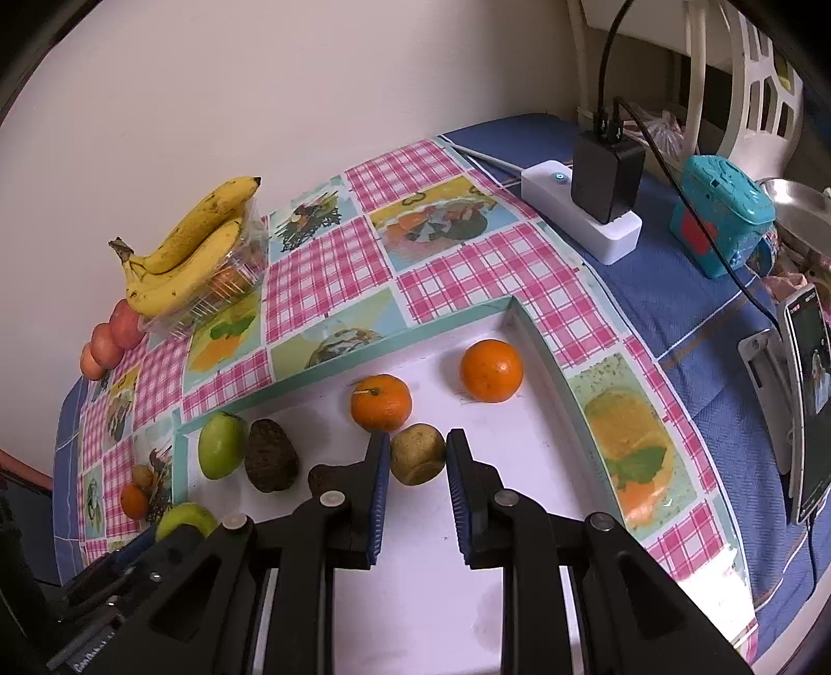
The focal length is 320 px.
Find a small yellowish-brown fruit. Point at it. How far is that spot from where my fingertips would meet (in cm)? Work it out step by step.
Where the fingertips would meet: at (416, 444), depth ≈ 12.9 cm
Small yellowish-brown fruit: at (418, 453), depth ≈ 11.9 cm
Ahead = object depth - fingertip depth = 11.9 - 12.9 = -1.0 cm
Right of the fingertips ≈ 0.1 cm
Down from the fingertips ≈ 0.1 cm
Straight-line distance = sqrt(ahead^2 + right^2 + down^2) = sqrt((-1.0)^2 + 0.1^2 + 0.1^2) = 1.0 cm
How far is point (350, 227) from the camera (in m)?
0.313
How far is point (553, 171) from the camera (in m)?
0.235
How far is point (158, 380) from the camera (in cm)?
29.3
